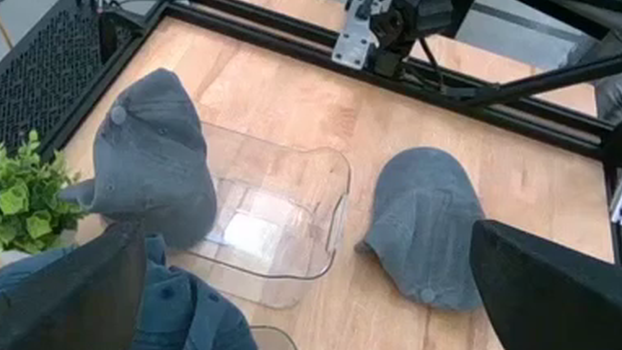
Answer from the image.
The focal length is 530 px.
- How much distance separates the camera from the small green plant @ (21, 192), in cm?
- 43.2 cm
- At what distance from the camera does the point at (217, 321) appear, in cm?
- 37.5 cm
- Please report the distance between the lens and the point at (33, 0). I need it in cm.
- 202.0 cm
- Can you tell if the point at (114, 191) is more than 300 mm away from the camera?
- Yep
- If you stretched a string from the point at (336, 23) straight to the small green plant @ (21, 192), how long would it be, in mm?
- 618 mm
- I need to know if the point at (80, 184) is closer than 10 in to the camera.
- Nope
